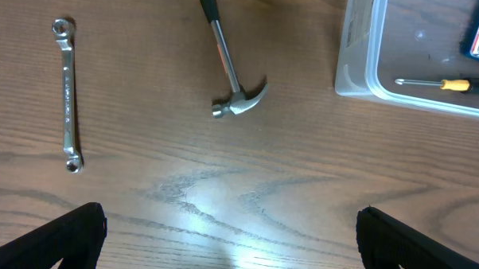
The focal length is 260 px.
end effector lateral offset to the wrench located at column 63, row 27 (m): left by 0.185
the hammer offset from gripper (L/R) (m): right by 0.009
depth at the hammer (m): 0.275
fingers to the wrench located at column 63, row 27 forward along the gripper's axis (m): 0.229
